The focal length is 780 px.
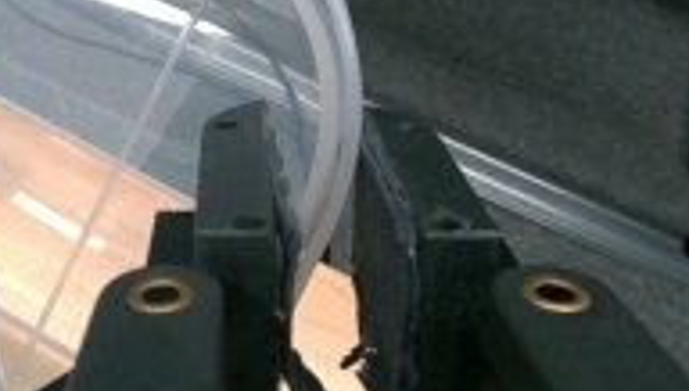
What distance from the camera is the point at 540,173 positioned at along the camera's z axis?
1.266 metres

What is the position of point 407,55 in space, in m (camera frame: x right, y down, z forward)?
(0.104, -0.240, 1.334)

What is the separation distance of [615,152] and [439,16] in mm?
373

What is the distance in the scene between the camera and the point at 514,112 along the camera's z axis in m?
1.320

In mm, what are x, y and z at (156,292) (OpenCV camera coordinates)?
(-18, 9, 74)

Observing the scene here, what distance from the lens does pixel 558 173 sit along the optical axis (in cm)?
127.4

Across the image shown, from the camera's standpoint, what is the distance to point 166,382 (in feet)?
0.205

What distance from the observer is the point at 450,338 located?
0.276ft

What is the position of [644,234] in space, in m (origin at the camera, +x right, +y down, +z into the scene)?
(0.443, 0.055, 1.240)

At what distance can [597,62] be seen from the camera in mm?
1426

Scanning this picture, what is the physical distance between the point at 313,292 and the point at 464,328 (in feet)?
0.752

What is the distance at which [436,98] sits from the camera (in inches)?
51.11

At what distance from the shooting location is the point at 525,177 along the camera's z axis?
4.090ft

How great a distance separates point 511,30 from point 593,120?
8.48 inches

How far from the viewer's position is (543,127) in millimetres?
1318
